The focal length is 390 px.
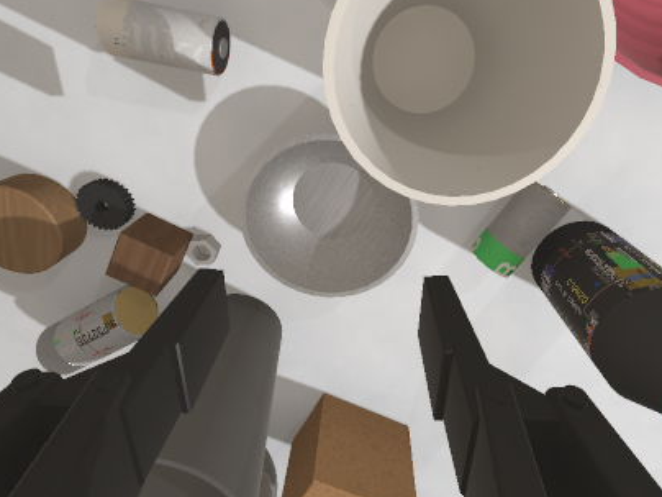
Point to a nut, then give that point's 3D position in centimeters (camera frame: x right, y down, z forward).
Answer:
[199, 253], at (-7.7, 0.0, 24.3)

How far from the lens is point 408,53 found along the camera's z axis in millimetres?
174

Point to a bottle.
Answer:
(659, 343)

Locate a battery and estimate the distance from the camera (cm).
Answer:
(520,228), 19.2 cm

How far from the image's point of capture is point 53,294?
271mm

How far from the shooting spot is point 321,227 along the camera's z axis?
0.738 ft

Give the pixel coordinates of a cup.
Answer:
(469, 51)

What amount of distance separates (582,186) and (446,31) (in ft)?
0.376

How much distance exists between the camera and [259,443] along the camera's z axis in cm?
19.1

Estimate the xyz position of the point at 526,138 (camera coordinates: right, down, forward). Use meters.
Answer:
(0.067, -0.038, 0.122)

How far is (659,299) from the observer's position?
15.0cm

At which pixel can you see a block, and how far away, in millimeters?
[148,253], 214 millimeters

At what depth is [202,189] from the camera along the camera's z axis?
225 mm

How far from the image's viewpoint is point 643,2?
0.494 feet

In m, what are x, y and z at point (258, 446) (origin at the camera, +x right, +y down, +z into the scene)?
(-0.030, 0.085, 0.188)

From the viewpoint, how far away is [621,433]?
0.289 metres

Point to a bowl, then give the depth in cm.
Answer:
(325, 218), 22.2 cm

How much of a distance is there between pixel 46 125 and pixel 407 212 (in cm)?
20.0
